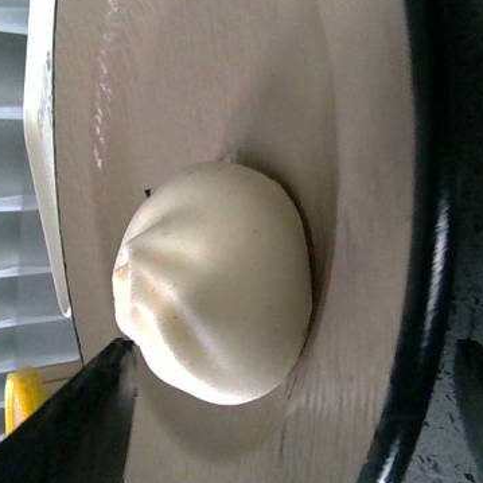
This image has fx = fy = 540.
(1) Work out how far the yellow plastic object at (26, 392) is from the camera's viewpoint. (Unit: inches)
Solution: 12.5
